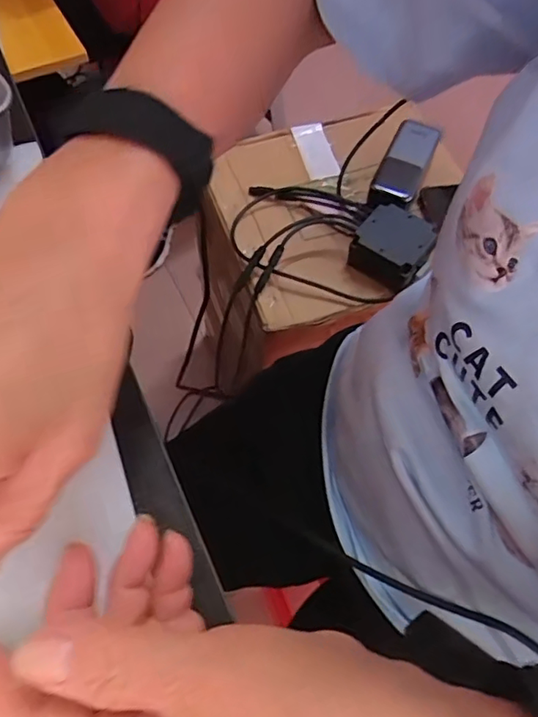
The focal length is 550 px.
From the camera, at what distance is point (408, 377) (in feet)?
1.190

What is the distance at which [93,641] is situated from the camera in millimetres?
169

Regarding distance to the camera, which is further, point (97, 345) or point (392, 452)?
point (392, 452)

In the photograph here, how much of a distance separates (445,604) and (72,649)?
0.244 meters

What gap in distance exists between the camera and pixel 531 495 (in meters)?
0.278

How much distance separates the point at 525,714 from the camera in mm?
193

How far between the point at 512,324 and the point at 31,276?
20.6 centimetres

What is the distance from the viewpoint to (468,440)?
0.300 metres

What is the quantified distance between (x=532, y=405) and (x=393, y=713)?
0.487ft

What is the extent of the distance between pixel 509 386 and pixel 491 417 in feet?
0.077

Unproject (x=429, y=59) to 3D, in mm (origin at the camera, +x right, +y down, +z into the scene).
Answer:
(81, -151, 279)

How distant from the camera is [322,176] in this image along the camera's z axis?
76.2cm

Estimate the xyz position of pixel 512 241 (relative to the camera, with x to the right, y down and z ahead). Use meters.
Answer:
(0.109, -0.052, 0.247)

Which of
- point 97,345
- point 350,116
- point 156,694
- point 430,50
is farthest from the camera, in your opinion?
point 350,116

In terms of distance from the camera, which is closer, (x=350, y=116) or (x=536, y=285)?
(x=536, y=285)

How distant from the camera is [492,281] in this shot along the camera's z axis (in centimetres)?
26.0

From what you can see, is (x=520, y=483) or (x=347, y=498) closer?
(x=520, y=483)

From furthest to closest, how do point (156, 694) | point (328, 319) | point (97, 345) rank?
point (328, 319)
point (97, 345)
point (156, 694)

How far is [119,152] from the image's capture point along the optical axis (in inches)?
7.93

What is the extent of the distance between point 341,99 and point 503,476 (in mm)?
641

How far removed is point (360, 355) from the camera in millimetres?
414

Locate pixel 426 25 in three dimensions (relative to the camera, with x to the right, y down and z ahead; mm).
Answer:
(75, -159, 263)

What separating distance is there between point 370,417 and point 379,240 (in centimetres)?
32.3
